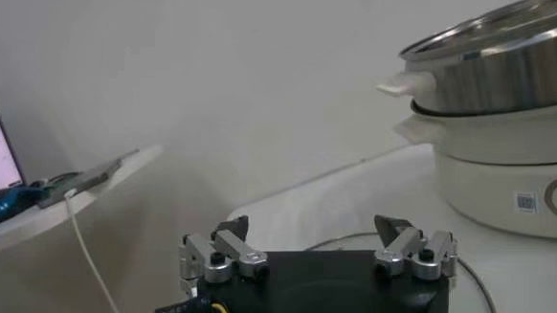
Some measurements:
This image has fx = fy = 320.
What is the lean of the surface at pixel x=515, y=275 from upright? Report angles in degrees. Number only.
90
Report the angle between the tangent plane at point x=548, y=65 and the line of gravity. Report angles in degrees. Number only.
2
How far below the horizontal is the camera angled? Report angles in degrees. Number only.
14
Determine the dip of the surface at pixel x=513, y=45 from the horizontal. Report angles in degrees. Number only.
78
